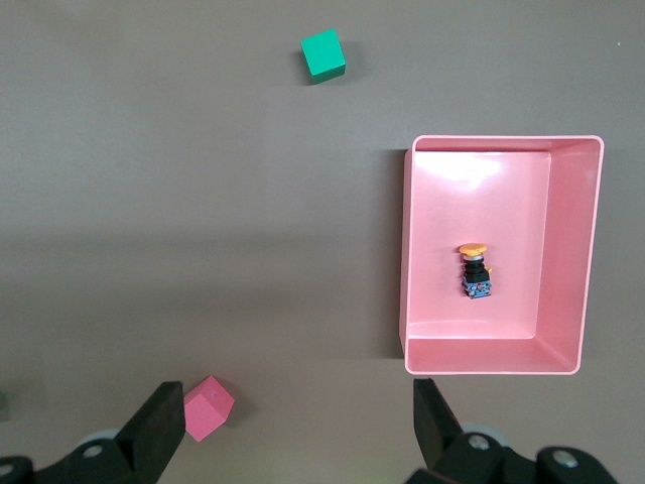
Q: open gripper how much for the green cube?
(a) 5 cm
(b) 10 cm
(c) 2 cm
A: a
